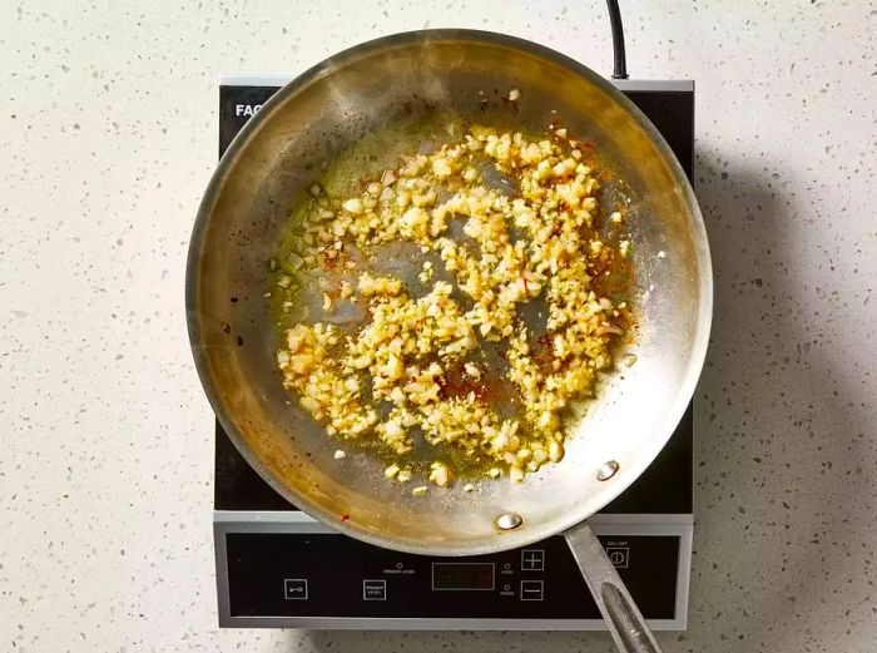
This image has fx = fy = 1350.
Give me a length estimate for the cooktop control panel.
267 mm
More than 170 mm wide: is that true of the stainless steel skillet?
Yes
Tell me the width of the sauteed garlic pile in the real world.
207 mm
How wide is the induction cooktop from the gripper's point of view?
302 mm
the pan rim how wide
302 mm
